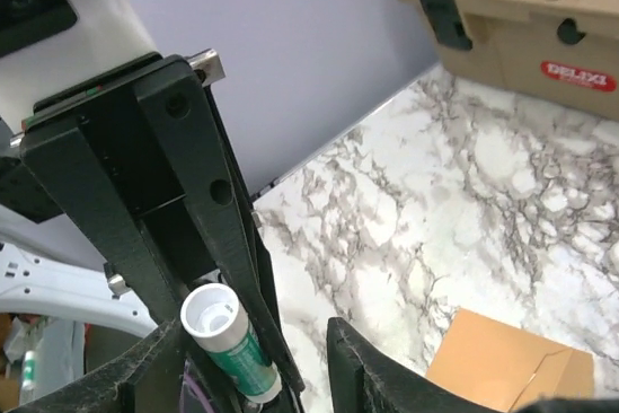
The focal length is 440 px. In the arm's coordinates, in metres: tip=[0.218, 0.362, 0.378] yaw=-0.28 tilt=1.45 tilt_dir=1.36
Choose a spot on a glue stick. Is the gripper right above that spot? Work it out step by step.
Glue stick: at (214, 318)
Spot straight below the gripper: (260, 326)
Offset right in the image: about -0.010 m
Offset up in the image: about 0.001 m
Image right, in the arm's axes = (cos(yaw), sin(yaw)) = (cos(-0.28), sin(-0.28)) = (0.961, -0.276)
Image up, in the arm's axes = (-sin(yaw), cos(yaw)) = (0.276, 0.961)
Move = offset right * image right + offset up * image up = -0.010 * (0.961, -0.276) + 0.001 * (0.276, 0.961) = (-0.009, 0.004) m
Target = tip + move = (0.218, 0.362) + (-0.009, 0.004) = (0.209, 0.366) m
Length of the move = sqrt((-0.009)^2 + 0.004^2) = 0.010 m
Lined up (within 0.02 m)? 0.010 < 0.02, so yes
